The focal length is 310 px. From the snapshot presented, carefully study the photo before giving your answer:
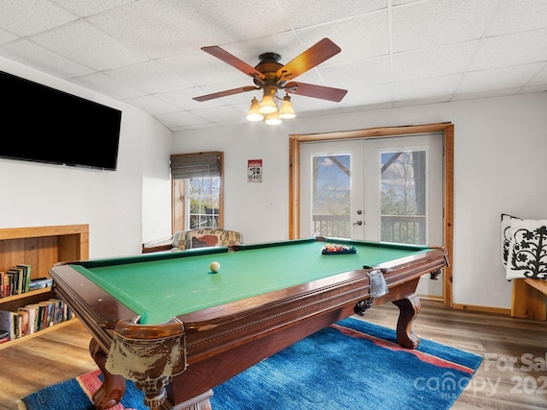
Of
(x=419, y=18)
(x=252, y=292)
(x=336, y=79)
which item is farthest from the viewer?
(x=336, y=79)

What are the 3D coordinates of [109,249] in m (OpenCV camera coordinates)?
(-1.86, 0.50, 3.56)

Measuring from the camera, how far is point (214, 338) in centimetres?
92

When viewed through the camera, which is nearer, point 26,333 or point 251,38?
point 251,38

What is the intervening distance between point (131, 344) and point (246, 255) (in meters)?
1.38

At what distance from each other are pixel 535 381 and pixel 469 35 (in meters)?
2.36

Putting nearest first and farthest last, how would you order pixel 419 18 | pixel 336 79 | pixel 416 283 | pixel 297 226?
1. pixel 419 18
2. pixel 416 283
3. pixel 336 79
4. pixel 297 226

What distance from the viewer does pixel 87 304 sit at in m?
1.04

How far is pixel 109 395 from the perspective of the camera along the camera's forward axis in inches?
67.4

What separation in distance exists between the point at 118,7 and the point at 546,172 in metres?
4.16

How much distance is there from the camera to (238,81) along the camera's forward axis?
3066mm

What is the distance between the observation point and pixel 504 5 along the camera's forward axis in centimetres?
186

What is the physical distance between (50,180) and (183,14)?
6.74 ft

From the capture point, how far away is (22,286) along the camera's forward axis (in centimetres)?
275

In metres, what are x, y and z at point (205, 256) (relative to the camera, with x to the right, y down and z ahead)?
(-0.46, 0.35, 2.13)

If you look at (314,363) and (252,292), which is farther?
(314,363)

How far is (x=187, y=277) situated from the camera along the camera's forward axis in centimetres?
154

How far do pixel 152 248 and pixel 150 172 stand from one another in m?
1.12

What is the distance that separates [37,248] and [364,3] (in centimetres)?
347

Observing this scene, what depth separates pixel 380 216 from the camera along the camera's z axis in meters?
4.08

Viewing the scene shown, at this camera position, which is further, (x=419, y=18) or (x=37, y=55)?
(x=37, y=55)

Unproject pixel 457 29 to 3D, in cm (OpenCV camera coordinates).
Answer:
(125, -120, 213)

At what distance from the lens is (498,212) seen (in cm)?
345
